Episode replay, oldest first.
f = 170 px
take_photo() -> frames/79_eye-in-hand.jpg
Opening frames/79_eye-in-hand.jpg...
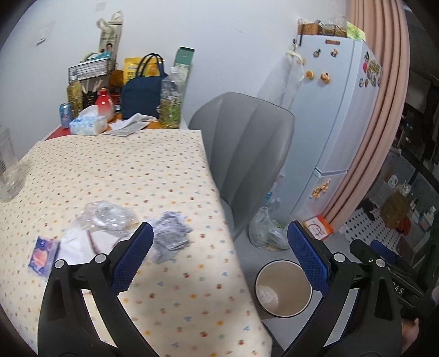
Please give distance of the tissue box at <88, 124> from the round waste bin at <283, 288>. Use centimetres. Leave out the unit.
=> 104.3
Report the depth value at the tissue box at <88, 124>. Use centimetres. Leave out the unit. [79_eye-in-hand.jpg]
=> 42.8
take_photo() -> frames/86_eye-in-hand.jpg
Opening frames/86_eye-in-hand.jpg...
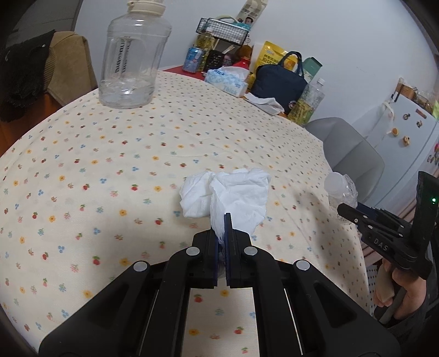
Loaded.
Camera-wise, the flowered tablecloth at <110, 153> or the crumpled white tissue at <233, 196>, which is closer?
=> crumpled white tissue
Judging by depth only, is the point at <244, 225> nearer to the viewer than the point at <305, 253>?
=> yes
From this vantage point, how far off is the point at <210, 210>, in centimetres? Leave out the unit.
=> 12.7
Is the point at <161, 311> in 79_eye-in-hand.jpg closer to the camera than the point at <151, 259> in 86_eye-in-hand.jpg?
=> no
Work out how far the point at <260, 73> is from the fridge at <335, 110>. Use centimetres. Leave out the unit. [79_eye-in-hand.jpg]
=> 55.0
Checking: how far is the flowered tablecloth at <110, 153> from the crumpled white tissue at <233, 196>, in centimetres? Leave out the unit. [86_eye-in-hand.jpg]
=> 16.2
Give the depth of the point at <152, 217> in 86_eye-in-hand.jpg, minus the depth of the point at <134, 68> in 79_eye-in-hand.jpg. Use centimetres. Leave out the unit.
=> -46.0
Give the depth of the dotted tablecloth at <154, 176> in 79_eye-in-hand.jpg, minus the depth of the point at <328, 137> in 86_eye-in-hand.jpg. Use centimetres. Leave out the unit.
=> -34.3
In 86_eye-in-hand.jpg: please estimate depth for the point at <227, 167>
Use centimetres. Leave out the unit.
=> 24.8
